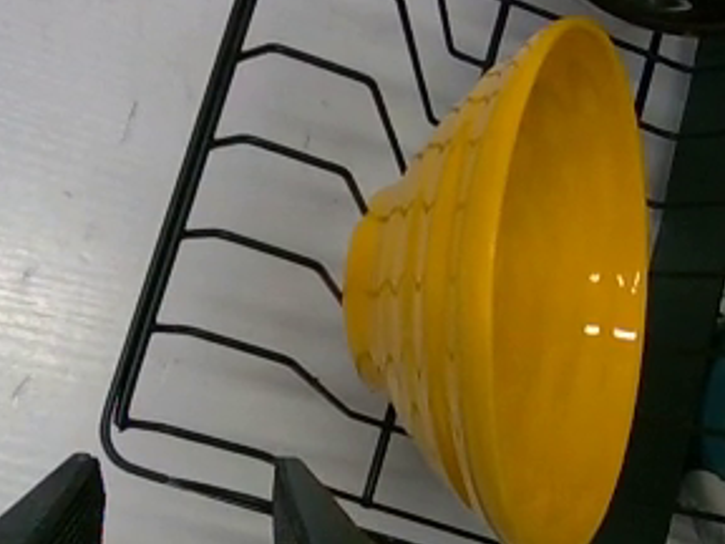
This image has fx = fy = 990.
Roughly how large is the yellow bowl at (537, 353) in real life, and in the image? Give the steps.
Physical size ≈ 9.0 cm
Opposite edges: (483, 511), (508, 64)
Apparent size = √((508 - 483)² + (511 - 64)²) = 448 px
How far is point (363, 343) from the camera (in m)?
0.238
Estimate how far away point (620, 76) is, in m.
0.247
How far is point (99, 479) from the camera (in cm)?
15.2
